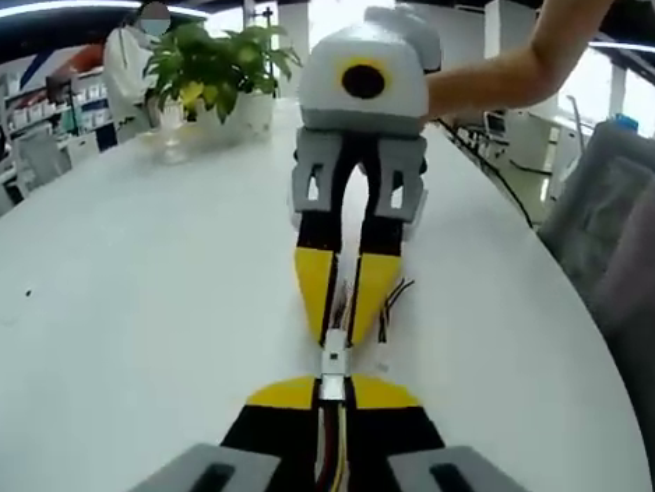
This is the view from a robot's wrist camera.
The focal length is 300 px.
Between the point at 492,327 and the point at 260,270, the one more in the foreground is the point at 492,327.
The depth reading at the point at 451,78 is 0.243 meters.
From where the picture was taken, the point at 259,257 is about 0.271 meters away.
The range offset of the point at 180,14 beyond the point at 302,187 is 3.964 meters.
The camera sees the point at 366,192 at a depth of 0.394 meters.
